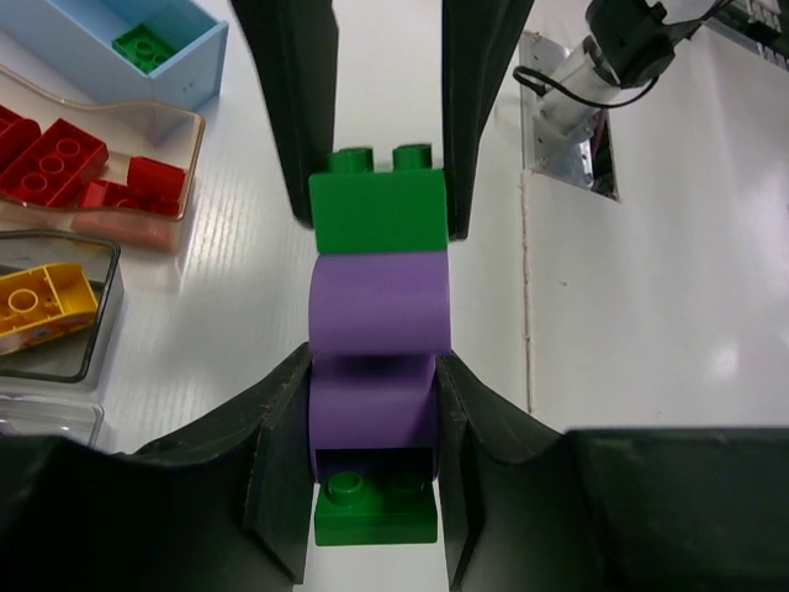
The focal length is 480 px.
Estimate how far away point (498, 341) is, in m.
0.429
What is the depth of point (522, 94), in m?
0.545
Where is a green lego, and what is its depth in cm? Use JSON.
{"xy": [363, 511], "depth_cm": 12.2}
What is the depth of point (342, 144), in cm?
42.8
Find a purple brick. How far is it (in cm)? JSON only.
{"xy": [379, 305], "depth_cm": 11.0}
